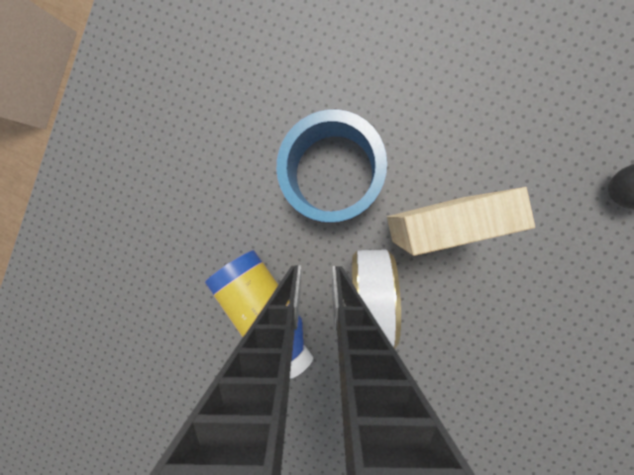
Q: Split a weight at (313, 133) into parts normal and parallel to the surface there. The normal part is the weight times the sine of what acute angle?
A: Around 0°.
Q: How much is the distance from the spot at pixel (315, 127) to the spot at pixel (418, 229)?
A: Around 129 mm.
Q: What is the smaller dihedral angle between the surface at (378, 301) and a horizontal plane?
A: Around 14°.
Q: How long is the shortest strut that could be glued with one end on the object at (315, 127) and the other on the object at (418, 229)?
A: Around 21 mm.
